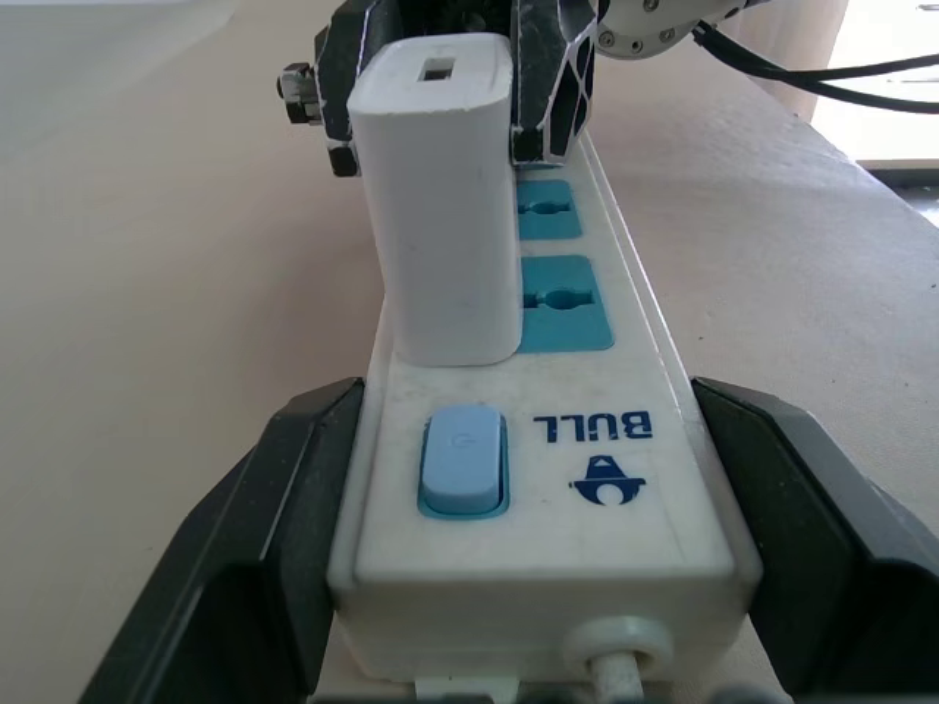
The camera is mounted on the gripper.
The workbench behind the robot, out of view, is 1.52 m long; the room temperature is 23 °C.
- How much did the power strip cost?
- The photo doesn't show what the power strip cost, so I can't tell.
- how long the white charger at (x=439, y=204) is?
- 5.7 centimeters.
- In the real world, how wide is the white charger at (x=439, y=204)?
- 2.3 centimeters.
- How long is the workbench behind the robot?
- The workbench behind the robot is 1.52 m long.
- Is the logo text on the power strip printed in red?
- No, it's dark blue.
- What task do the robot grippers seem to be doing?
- Plugging in or unplugging a charger.
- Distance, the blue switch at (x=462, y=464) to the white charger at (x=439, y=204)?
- 3.7 centimeters.
